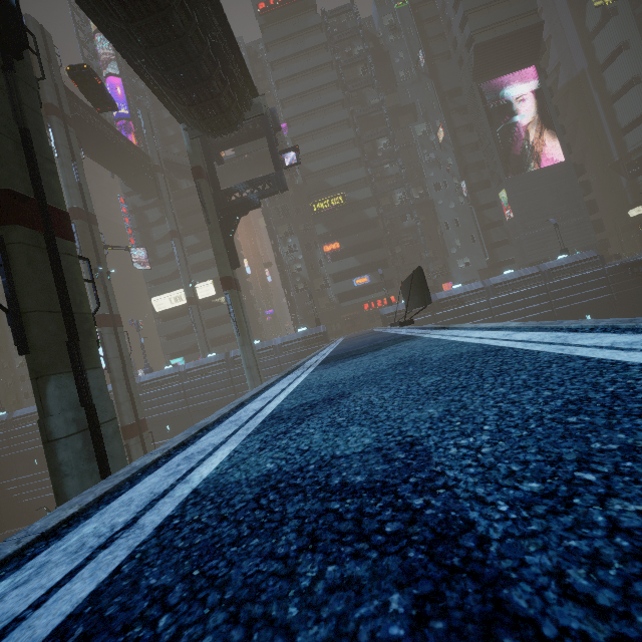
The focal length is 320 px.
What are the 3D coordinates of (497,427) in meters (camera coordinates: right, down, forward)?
(0.87, 0.53, 1.59)

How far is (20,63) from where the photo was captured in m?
10.8

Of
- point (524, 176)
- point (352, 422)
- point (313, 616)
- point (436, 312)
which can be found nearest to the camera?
point (313, 616)

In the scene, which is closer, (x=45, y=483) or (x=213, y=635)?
(x=213, y=635)

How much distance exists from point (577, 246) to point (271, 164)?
4397cm

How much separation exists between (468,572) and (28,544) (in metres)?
2.24

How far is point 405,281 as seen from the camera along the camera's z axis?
21219 mm

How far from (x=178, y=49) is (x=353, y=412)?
66.1 feet

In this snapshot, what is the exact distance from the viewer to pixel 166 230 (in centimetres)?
5100

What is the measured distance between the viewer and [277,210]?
4884 cm

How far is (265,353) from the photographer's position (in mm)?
37469

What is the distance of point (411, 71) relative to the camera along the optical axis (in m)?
48.7

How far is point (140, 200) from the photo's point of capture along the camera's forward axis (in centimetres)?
5156

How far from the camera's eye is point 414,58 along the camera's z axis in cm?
4856

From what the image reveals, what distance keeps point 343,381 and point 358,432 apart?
229 centimetres

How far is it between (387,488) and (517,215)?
53.9 metres

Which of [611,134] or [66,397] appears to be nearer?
[66,397]

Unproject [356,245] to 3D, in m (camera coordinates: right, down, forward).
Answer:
(5.11, -10.88, 46.09)

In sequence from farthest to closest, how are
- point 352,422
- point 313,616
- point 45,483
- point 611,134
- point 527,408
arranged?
point 611,134, point 45,483, point 352,422, point 527,408, point 313,616

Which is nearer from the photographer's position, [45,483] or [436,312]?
[436,312]

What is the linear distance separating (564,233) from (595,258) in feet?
40.6

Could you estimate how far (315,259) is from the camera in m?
49.4

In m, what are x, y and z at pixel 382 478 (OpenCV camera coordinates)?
(0.27, 0.69, 1.40)
